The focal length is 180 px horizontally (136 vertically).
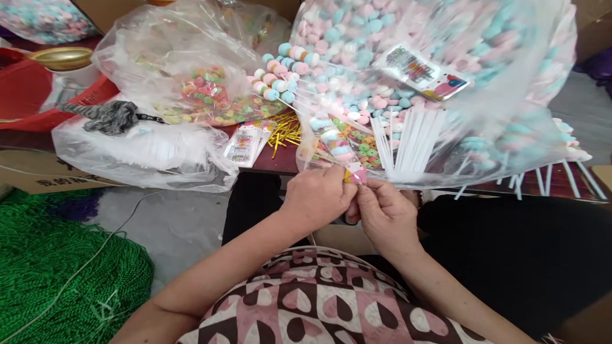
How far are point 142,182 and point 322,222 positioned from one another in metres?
0.302

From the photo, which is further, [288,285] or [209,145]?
[209,145]

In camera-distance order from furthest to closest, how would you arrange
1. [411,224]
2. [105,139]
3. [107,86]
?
[107,86] > [105,139] > [411,224]

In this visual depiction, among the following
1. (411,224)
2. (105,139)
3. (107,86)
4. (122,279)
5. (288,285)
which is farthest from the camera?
(122,279)

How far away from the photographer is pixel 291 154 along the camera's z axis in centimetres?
35.4

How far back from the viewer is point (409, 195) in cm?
69.7

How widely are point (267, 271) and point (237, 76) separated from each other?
1.425ft

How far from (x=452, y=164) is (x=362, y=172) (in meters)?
0.204

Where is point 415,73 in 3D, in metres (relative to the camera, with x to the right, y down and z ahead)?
(0.190, -0.229, 0.330)

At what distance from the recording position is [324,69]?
1.107 ft

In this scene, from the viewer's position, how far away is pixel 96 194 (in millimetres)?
882

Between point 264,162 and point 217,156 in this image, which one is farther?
point 264,162

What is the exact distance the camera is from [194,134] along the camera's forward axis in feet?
1.067

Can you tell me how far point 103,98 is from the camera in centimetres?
31.8

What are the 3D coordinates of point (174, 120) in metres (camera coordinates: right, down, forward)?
(-0.279, -0.146, 0.337)

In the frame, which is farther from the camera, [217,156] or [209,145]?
[209,145]

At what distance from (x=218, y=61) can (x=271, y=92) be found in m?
0.113

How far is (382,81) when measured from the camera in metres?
0.342

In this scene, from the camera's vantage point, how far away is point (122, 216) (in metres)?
0.852

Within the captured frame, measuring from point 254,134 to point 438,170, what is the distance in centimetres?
34.2

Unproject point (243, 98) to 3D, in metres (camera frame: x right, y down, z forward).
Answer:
(-0.128, -0.200, 0.341)

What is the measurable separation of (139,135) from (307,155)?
1.103 ft

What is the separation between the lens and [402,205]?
227 millimetres
